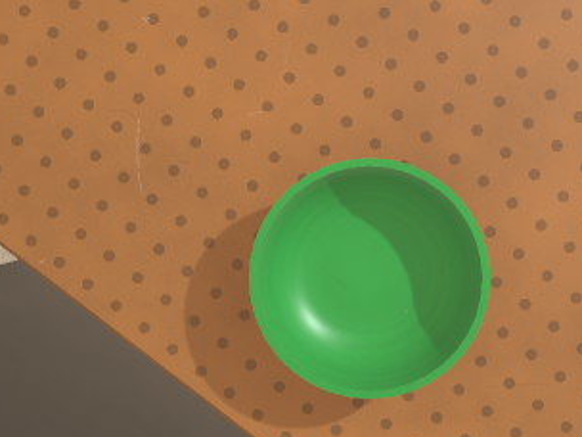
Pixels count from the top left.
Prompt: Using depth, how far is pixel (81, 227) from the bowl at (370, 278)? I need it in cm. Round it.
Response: 12 cm

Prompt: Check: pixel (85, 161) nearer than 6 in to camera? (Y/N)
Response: N

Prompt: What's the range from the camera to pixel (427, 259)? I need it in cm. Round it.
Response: 30 cm

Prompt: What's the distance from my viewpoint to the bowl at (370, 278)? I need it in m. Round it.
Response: 0.30 m

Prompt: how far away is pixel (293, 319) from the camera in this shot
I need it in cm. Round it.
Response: 30 cm

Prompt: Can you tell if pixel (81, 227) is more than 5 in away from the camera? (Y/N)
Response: Y

